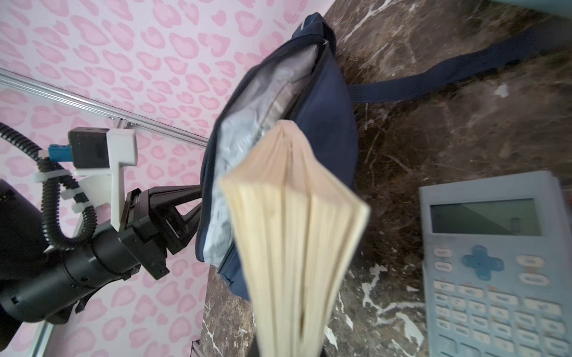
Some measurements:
When point (407, 161) and point (498, 166) are compared by camera distance, the farther is point (407, 161).
In camera coordinates, point (95, 205) has a depth of 19.8 cm.
The estimated distance from point (442, 329) to point (411, 120) is 18.7 cm.
The distance from the camera to point (442, 329) is 15.5 cm.
Ranking point (411, 120) and point (465, 185) by depth, the farther comes out as point (411, 120).
From where the picture was taken, point (425, 101) is about 21.7 cm away.
